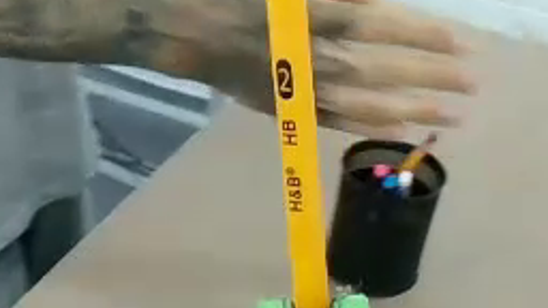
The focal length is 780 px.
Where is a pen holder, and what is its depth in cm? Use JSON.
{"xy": [379, 227], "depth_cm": 56.4}
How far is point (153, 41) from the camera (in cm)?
48.6
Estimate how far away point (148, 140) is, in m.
2.41
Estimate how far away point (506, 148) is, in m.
0.81
